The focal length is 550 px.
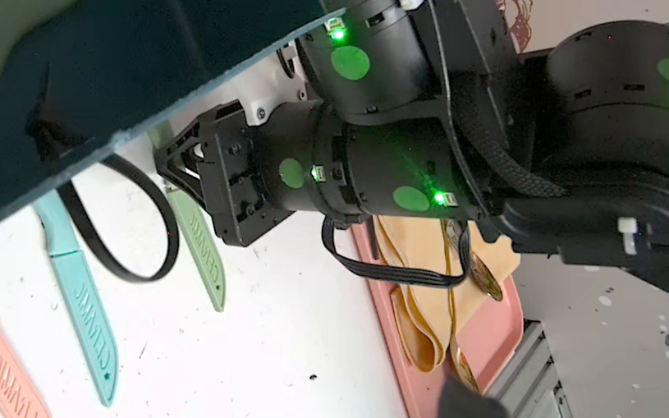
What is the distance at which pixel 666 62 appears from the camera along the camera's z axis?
23.2 centimetres

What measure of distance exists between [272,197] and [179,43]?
11.5cm

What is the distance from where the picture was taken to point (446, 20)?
20.9 cm

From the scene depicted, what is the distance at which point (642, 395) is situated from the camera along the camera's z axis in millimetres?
825

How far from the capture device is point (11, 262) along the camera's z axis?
0.280 metres

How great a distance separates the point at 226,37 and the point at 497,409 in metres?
0.145

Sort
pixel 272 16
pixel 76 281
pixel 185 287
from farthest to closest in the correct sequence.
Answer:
pixel 185 287
pixel 76 281
pixel 272 16

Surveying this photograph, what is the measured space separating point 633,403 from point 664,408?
2.9cm

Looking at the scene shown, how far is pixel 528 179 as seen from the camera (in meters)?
0.226

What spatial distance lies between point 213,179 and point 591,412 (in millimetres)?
720

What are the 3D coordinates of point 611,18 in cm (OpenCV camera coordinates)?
(29.9, -20.8, 71.1)

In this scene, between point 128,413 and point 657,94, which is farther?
point 128,413

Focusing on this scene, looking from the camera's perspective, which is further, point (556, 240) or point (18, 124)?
point (556, 240)

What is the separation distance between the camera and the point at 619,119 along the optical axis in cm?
22.1

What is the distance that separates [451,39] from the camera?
21.2 centimetres

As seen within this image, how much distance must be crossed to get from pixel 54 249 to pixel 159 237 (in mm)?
79

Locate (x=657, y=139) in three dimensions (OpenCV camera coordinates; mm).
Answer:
(99, -24, 215)

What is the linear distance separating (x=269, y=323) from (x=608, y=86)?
0.287 m

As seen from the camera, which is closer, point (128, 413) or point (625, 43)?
point (625, 43)

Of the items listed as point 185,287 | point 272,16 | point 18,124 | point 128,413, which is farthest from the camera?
point 185,287

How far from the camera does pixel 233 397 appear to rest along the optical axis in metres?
0.406

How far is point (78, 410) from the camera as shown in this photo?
1.009ft

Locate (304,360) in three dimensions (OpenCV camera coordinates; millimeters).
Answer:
(-29, 109, 471)
